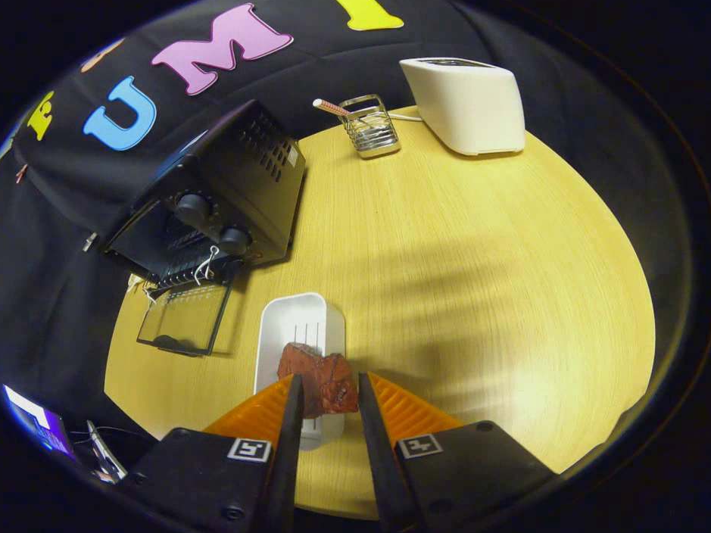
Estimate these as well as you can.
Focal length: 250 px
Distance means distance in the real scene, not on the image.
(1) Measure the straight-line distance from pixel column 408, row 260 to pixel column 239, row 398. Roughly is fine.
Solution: ~26 cm
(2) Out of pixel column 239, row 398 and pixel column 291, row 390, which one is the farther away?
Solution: Pixel column 239, row 398 is further.
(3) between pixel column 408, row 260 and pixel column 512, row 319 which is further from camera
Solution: Pixel column 408, row 260 is the more distant one.
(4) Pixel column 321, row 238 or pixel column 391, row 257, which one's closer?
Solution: Pixel column 391, row 257 is closer to the camera.
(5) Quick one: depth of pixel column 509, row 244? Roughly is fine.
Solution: I'd say 22 cm.
